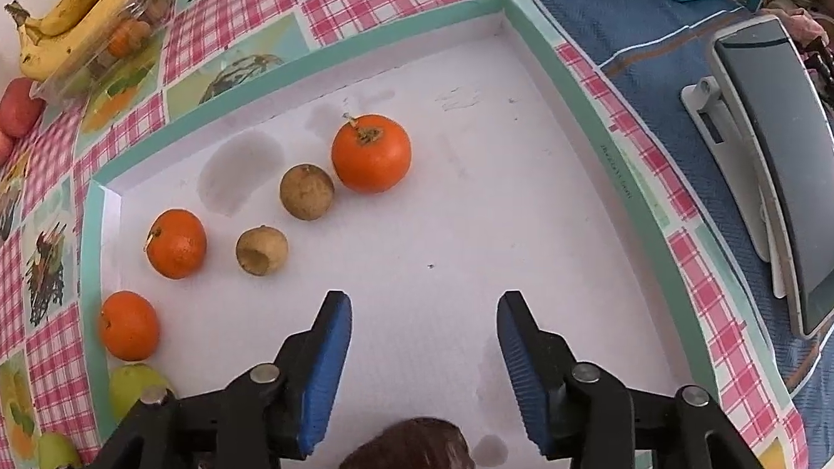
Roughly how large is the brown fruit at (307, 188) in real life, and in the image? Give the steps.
Real size ~ 2.6 cm
Endpoints: (307, 164), (307, 220)
Size in the image = 220 - 164 = 56 px
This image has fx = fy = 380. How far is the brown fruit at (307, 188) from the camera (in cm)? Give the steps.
Distance from the camera = focal length * real size / size in the image = 380 * 2.6 / 56 = 17.6 cm
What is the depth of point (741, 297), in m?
0.137
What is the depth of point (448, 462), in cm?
11.0
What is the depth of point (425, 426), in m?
0.124
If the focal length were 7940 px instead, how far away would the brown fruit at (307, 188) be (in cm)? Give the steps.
Distance from the camera = focal length * real size / size in the image = 7940 * 2.6 / 56 = 368.6 cm
